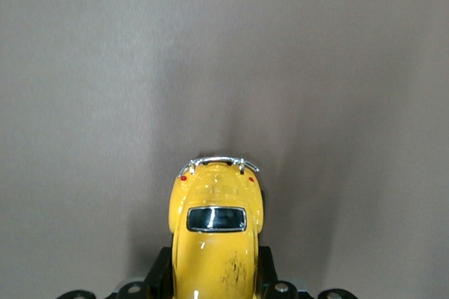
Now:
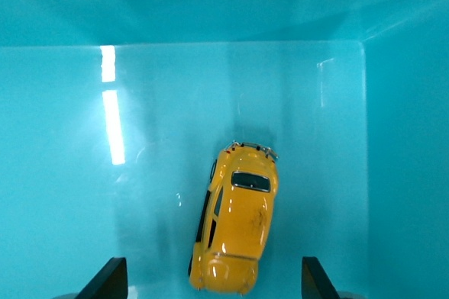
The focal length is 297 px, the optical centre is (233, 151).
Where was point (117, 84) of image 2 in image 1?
out of view
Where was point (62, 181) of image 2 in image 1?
out of view
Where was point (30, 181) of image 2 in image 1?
out of view
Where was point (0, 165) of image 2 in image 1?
out of view
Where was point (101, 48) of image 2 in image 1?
out of view
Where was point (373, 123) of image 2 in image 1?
out of view
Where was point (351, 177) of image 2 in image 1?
out of view
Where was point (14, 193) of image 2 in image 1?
out of view
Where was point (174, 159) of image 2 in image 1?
out of view
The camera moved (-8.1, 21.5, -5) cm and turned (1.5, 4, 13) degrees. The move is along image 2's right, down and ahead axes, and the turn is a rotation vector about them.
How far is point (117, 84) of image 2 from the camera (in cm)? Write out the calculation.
In image 1: out of view, so can't triangulate
Depth ~ 19.0 cm
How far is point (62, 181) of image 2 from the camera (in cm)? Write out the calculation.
In image 1: out of view, so can't triangulate
Depth ~ 19.1 cm
